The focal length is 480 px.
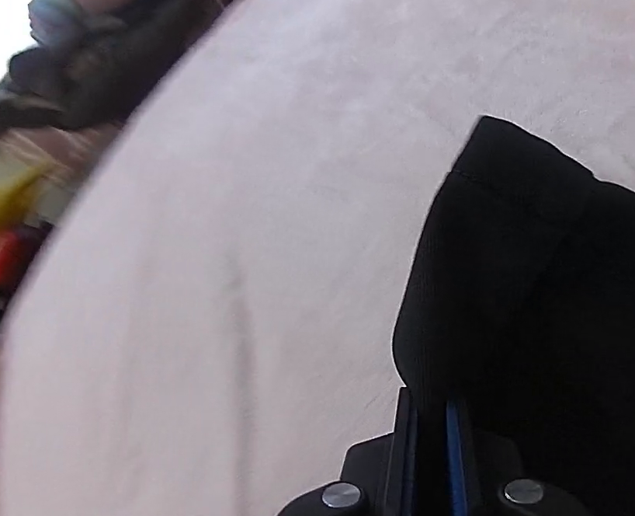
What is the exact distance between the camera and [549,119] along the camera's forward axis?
193 millimetres

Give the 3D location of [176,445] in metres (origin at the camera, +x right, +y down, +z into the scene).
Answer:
(-0.090, 0.110, 0.268)

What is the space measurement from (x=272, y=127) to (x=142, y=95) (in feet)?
3.074

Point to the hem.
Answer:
(530,162)

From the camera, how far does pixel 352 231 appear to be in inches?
9.78

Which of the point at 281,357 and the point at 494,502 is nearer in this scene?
the point at 494,502

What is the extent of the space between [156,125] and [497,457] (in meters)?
0.717

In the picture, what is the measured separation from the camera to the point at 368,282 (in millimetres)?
222

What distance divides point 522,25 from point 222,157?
0.277m

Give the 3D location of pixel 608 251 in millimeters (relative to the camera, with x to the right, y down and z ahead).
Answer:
(88, -3, 128)

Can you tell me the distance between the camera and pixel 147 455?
0.286m

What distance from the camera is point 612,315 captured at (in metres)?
0.120

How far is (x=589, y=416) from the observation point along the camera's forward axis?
11.3cm

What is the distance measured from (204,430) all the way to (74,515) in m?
0.206

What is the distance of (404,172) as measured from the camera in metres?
0.243

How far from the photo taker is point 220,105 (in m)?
0.513

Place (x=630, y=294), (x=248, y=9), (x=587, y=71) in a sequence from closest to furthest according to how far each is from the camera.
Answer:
(x=630, y=294) → (x=587, y=71) → (x=248, y=9)

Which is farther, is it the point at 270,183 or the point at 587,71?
the point at 270,183
